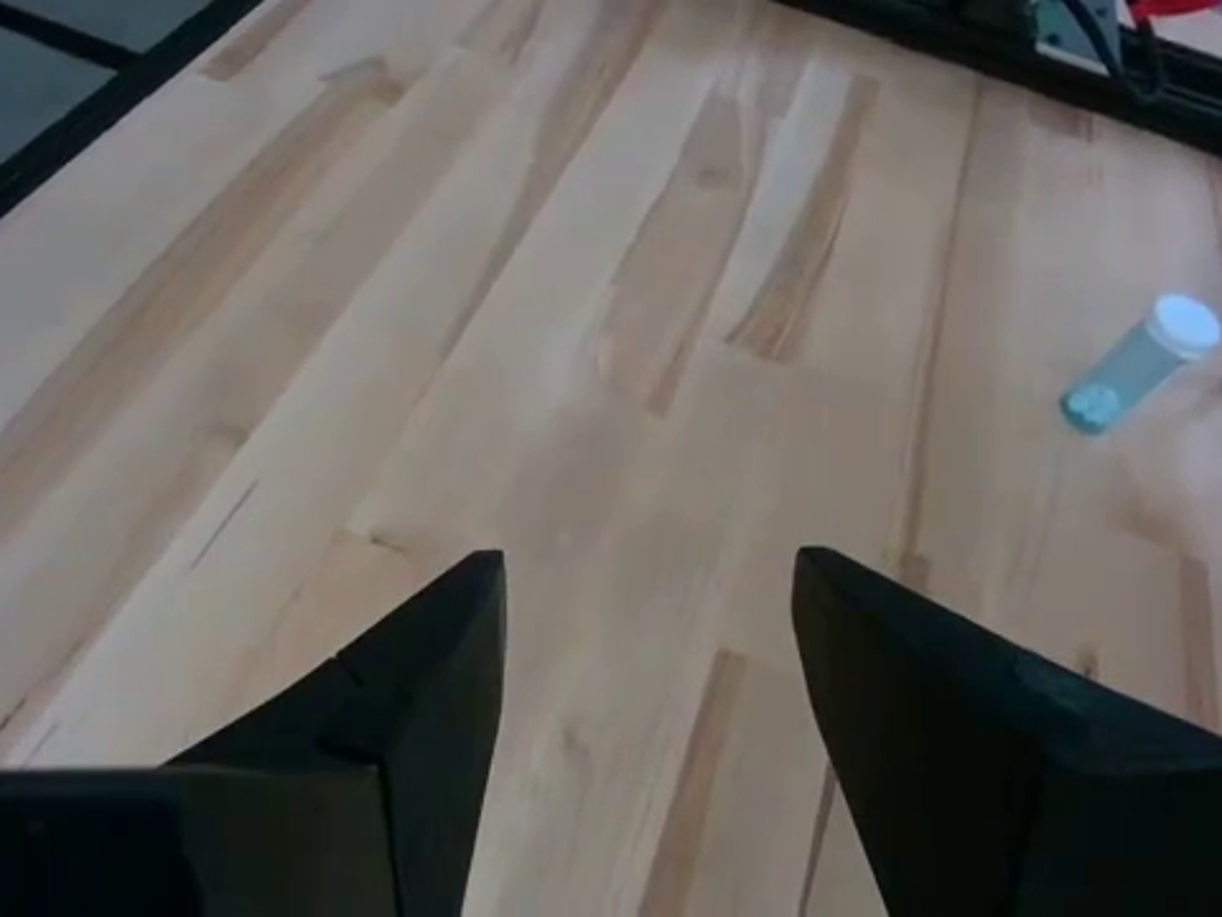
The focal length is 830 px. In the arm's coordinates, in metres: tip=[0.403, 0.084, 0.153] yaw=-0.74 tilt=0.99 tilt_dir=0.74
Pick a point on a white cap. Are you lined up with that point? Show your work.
White cap: at (1182, 322)
Spot straight below the gripper: (556, 844)
Offset right in the picture ≈ 0.224 m
Offset up in the picture ≈ 0.172 m
Picture right, in the arm's axes = (cos(yaw), sin(yaw)) = (cos(-0.74), sin(-0.74)) = (0.738, -0.674)
Picture up, in the arm's axes = (-sin(yaw), cos(yaw)) = (0.674, 0.738)
Move = offset right * picture right + offset up * picture up = 0.224 * (0.738, -0.674) + 0.172 * (0.674, 0.738) = (0.281, -0.024) m
New position = tip + move = (0.403, 0.084) + (0.281, -0.024) = (0.684, 0.060) m
Distance to move = sqrt(0.281^2 + (-0.024)^2) = 0.282 m
Lined up (within 0.02 m)? 0.282 >= 0.02, so no
